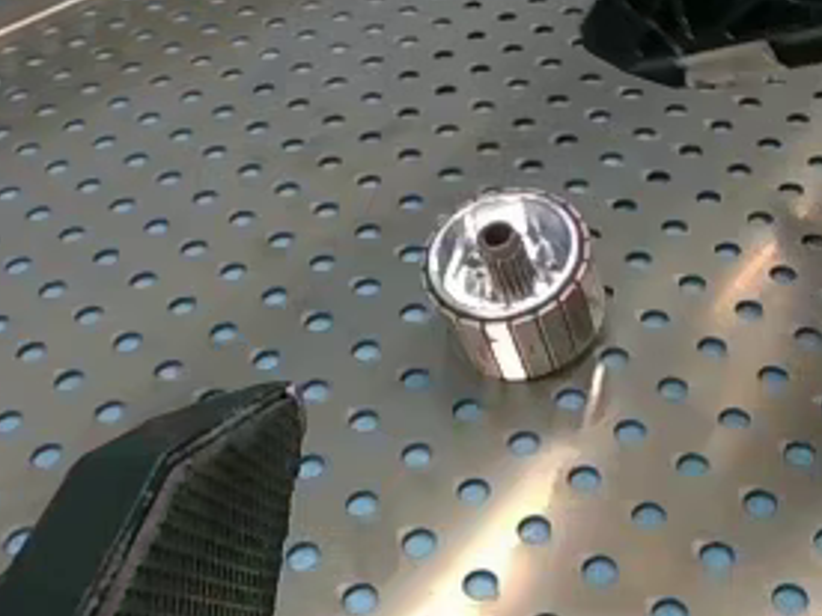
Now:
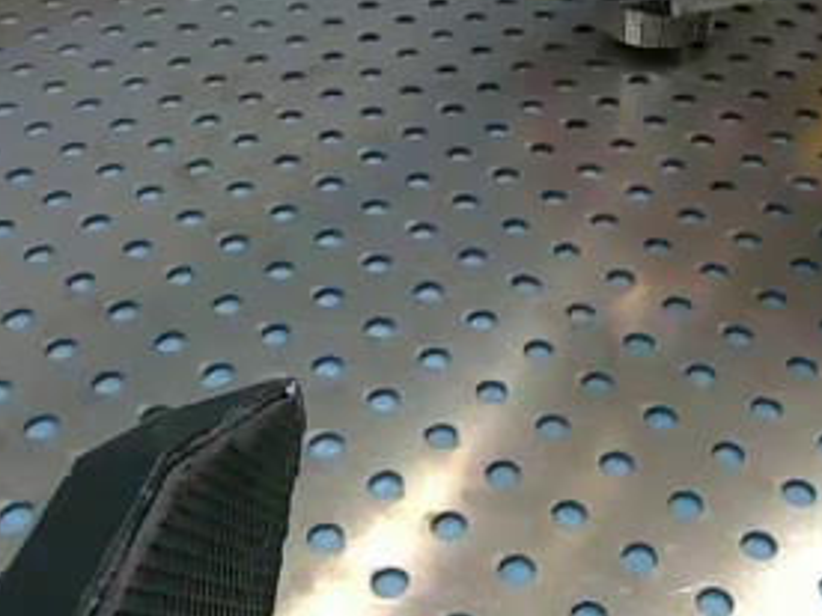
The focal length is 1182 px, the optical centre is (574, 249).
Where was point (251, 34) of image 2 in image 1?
[327, 92]
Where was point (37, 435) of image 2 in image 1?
hidden
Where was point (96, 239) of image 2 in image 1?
[181, 321]
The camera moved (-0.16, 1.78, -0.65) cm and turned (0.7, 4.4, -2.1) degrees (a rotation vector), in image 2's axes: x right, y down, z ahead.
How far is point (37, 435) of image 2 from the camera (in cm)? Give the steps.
Match in image 1: hidden, so can't triangulate
Depth ≈ 21.7 cm
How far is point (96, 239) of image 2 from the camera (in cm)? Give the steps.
Match in image 1: (181, 321)
Lens distortion: small
Without the rotation = (181, 321) rotated by (-0.7, -4.4, 2.1) degrees = (74, 321)
Shift in y = 321 − 239 = 82 px
Pixels from centre = 321 − 249 = 72 px
Depth = (focal length × move down − pixels from centre × move ahead) / shift = (1182 × 1.78 − 72 × (-0.65)) / 82 = (2103.96 − (-46.8)) / 82 = 2150.76 / 82 = 26.2 cm
